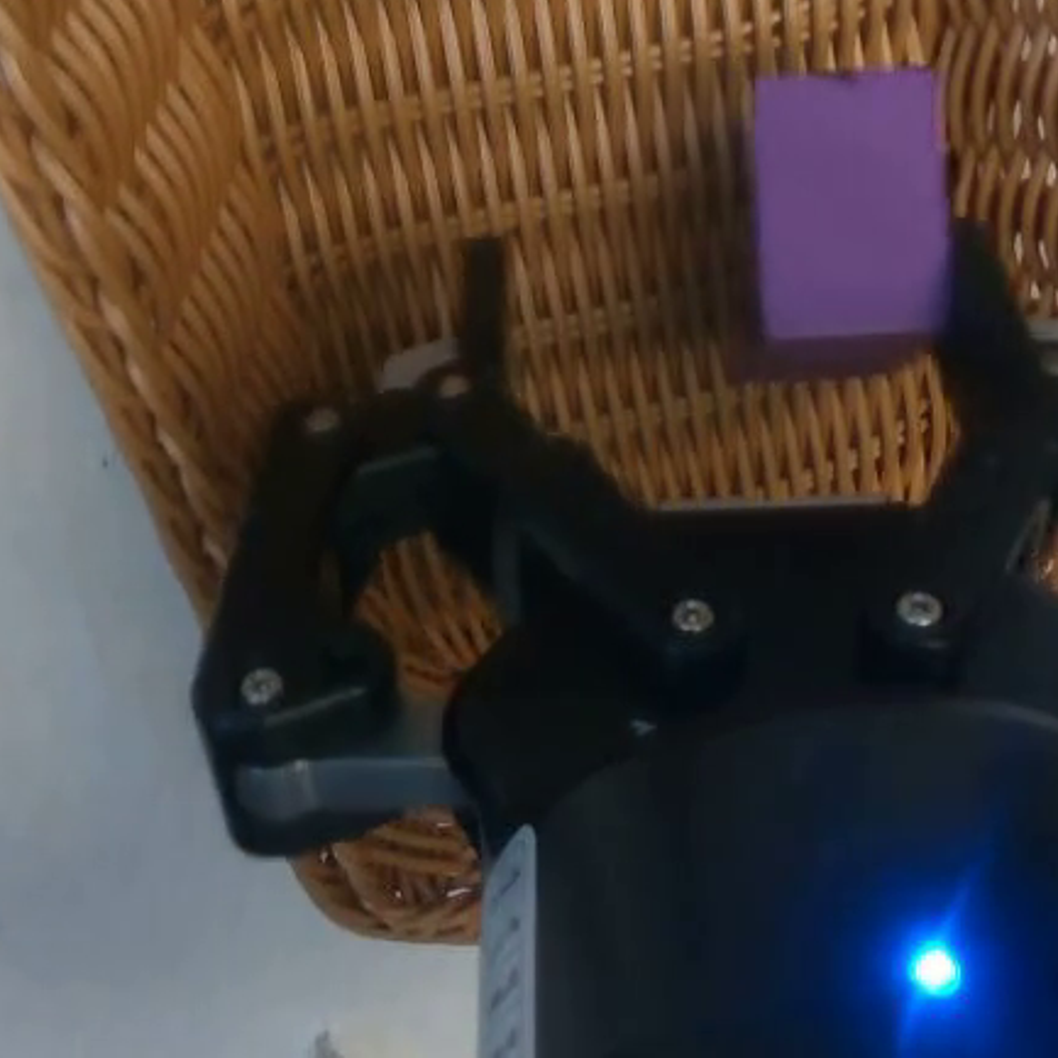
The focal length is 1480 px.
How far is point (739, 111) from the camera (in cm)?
27.6
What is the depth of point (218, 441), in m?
0.250
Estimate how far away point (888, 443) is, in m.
0.327
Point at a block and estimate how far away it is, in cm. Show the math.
Position in the image: (851, 204)
Edges: (756, 219), (949, 226)
Apparent span = √((949 - 756)² + (226 - 219)²) = 193 px
Physical span ≈ 2.5 cm
Depth = focal length × physical span / apparent span = 1480 × 2.5 / 193 = 19.2 cm
